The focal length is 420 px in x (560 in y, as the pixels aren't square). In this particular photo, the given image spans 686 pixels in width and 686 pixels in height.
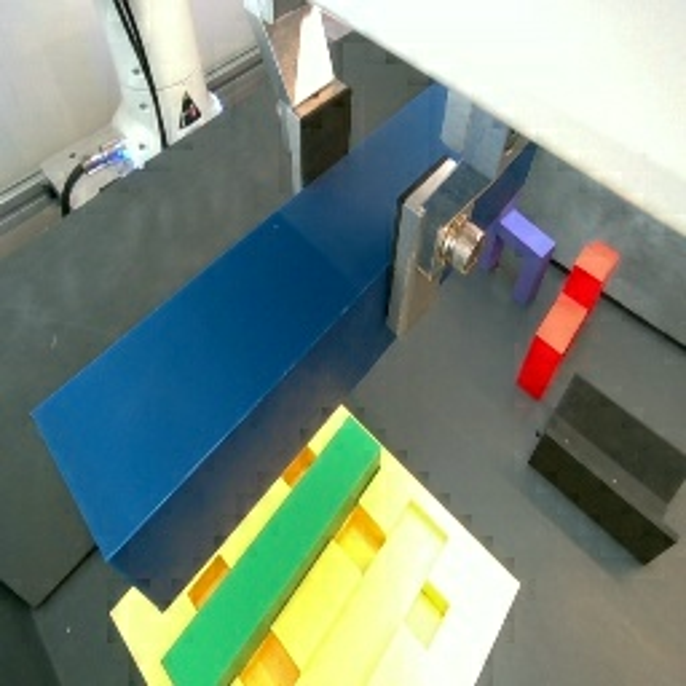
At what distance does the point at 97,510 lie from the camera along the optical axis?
97mm

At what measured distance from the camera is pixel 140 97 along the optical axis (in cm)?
52.4

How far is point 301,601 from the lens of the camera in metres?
0.325

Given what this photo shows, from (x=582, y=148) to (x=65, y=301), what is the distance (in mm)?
422

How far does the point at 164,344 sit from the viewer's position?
119 mm

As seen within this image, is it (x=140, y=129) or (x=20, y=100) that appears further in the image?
(x=20, y=100)

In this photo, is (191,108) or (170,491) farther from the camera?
(191,108)

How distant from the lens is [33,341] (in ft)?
1.188

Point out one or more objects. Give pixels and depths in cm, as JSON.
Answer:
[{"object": "green bar", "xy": [269, 577], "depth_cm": 30.9}, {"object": "red bar", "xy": [569, 309], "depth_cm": 45.0}, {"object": "black fixture", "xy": [612, 456], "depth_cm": 43.2}, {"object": "yellow board", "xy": [430, 604], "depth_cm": 34.7}]

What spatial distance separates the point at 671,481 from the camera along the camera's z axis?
406mm

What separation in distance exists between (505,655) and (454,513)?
9.9 centimetres

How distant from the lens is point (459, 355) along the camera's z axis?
50.7cm

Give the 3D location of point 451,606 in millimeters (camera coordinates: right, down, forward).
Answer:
(90, 152, 323)

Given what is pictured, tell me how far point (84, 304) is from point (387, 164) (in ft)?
1.115

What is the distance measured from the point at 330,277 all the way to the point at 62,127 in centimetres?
77.8

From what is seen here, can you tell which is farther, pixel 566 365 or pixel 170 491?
pixel 566 365

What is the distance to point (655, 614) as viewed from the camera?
0.368 metres

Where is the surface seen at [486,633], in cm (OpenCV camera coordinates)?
(11.4, 16.3, 31.4)
